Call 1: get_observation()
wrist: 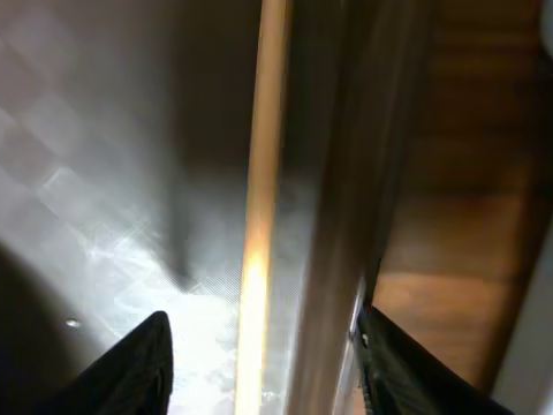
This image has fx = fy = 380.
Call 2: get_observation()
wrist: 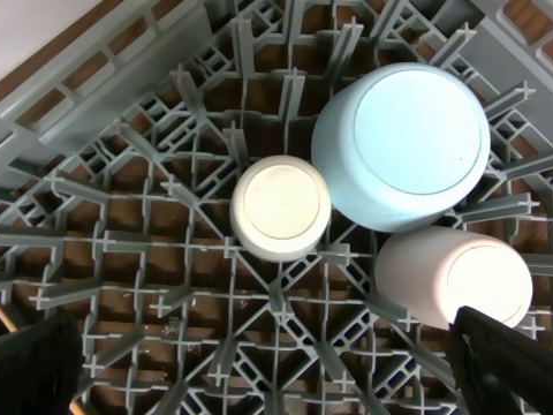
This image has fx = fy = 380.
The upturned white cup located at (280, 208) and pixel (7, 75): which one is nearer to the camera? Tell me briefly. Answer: the upturned white cup located at (280, 208)
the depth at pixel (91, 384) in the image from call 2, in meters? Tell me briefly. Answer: Approximately 0.294m.
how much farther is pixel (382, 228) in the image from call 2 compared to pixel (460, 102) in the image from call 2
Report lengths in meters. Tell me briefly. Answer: About 0.041m.
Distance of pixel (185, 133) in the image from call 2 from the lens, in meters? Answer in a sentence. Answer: I'd say 0.320m.
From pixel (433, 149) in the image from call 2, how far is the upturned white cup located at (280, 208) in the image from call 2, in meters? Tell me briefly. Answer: 0.104m
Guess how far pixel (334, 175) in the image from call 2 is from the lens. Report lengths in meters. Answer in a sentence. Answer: Pixel (334, 175) in the image from call 2 sits about 0.257m away.
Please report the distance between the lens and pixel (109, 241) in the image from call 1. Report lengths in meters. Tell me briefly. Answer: 0.100m.
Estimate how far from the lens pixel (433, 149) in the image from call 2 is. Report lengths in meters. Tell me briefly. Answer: About 0.237m from the camera.
